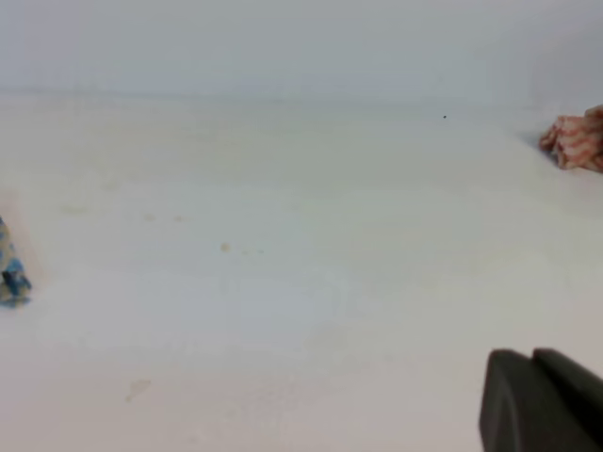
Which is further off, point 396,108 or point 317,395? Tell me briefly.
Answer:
Seen from the camera, of point 396,108 and point 317,395 the further one is point 396,108.
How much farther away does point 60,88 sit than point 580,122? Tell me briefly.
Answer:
The distance from the camera to point 60,88 exceeds that to point 580,122 by 9.9 centimeters.
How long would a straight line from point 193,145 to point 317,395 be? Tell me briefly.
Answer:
Point 193,145 and point 317,395 sit about 27.6 centimeters from each other.
